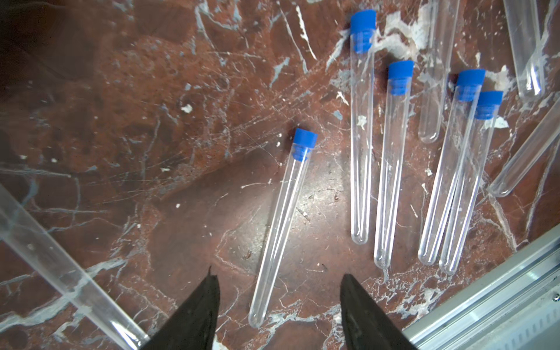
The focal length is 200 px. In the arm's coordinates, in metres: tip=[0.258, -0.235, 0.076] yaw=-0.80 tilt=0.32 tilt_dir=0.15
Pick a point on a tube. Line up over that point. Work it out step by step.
Tube: at (401, 69)
Spot straight below the gripper: (264, 223)
Error right in the image ≈ 0.096 m
Error up in the image ≈ 0.106 m
Image right, in the arm's axes = (cos(yaw), sin(yaw)) = (cos(-0.80), sin(-0.80)) = (0.697, -0.717)
Image up, in the arm's axes = (-sin(yaw), cos(yaw)) = (0.717, 0.697)
Move = error right · image right + error up · image up = 0.096 · (0.697, -0.717) + 0.106 · (0.717, 0.697) = (0.143, 0.005) m
Goal = tip + move = (0.258, -0.235) + (0.143, 0.005) = (0.401, -0.230) m
Distance to move = √(0.143² + 0.005²) = 0.143 m
Lined up to begin with (within 0.02 m)? 0.143 ≥ 0.02, so no
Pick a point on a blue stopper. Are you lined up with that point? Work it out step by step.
Blue stopper: at (306, 137)
Spot straight below the gripper: (264, 223)
Error right in the image ≈ 0.029 m
Error up in the image ≈ 0.064 m
Image right, in the arm's axes = (cos(yaw), sin(yaw)) = (cos(-0.80), sin(-0.80)) = (0.697, -0.717)
Image up, in the arm's axes = (-sin(yaw), cos(yaw)) = (0.717, 0.697)
Move = error right · image right + error up · image up = 0.029 · (0.697, -0.717) + 0.064 · (0.717, 0.697) = (0.066, 0.024) m
Goal = tip + move = (0.258, -0.235) + (0.066, 0.024) = (0.324, -0.211) m
Distance to move = √(0.066² + 0.024²) = 0.070 m
Lined up (within 0.02 m)? 0.070 ≥ 0.02, so no
